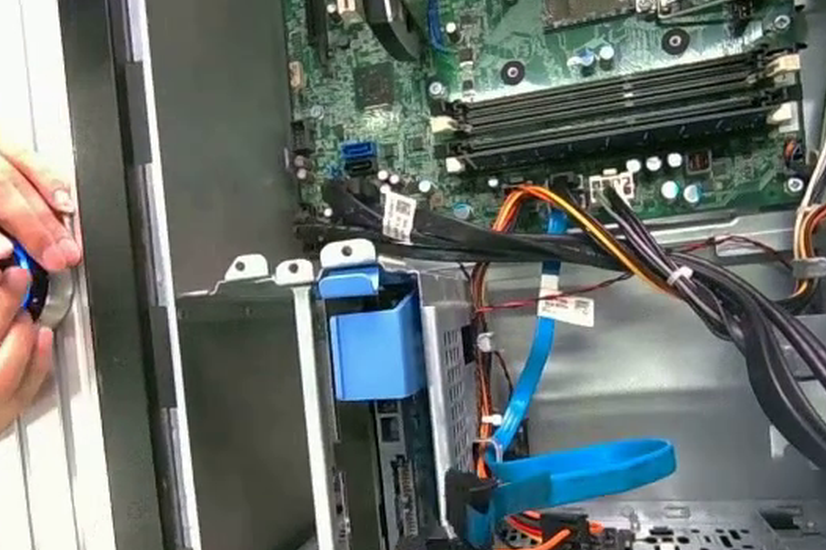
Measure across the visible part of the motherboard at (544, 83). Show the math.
Real size ≈ 24.3 cm
Endpoints: (291, 83), (800, 83)
Apparent size = 800 - 291 = 509 px
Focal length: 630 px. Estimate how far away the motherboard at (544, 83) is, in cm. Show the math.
Depth = focal length * real size / apparent size = 630 * 24.3 / 509 = 30.1 cm
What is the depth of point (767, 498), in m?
0.299
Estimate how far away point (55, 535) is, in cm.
42.4
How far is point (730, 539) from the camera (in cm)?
28.4
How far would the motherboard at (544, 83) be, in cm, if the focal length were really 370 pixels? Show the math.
Depth = focal length * real size / apparent size = 370 * 24.3 / 509 = 17.7 cm
